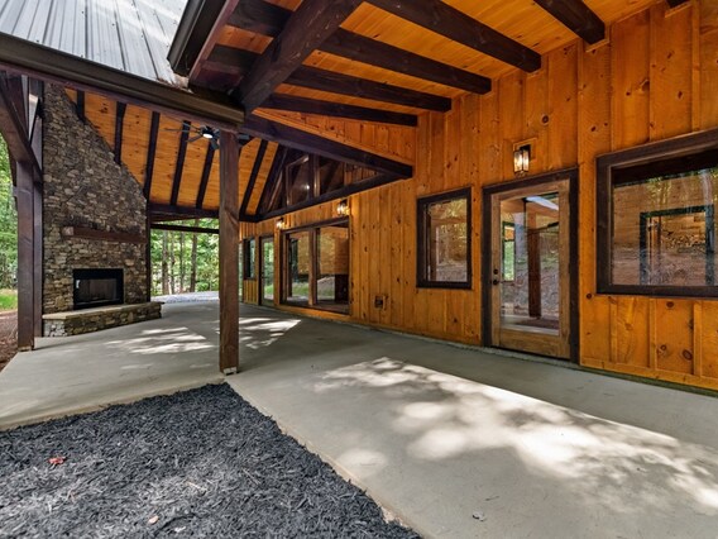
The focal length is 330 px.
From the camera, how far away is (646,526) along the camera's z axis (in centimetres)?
131

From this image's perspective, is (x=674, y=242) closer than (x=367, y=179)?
Yes

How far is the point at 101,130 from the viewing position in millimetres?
7157

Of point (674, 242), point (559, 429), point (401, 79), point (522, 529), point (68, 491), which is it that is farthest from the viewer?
point (401, 79)

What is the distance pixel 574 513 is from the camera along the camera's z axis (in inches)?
54.8

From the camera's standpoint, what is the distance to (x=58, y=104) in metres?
6.19

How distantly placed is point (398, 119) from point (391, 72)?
49.7 inches

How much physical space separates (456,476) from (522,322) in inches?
128

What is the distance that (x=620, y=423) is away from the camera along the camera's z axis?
2.22 m

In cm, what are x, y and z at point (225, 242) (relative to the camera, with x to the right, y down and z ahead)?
(-138, -28, 337)

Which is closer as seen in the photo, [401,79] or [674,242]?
[674,242]

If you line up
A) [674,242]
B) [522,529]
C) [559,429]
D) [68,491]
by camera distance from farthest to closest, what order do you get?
[674,242], [559,429], [68,491], [522,529]

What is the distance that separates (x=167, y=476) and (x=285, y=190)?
7.92 metres

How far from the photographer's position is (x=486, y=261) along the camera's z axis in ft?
14.0

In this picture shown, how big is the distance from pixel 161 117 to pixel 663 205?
9.00 metres

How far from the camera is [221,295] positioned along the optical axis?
11.2 feet

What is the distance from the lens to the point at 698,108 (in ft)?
9.13

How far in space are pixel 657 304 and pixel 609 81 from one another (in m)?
2.24

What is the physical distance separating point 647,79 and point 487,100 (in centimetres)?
166

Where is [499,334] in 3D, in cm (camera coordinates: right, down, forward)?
(182, 84, 419)

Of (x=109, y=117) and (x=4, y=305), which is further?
(x=4, y=305)

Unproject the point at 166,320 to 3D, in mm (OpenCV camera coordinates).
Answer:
(-4260, 1132, 7236)

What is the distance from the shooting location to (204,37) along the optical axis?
269cm
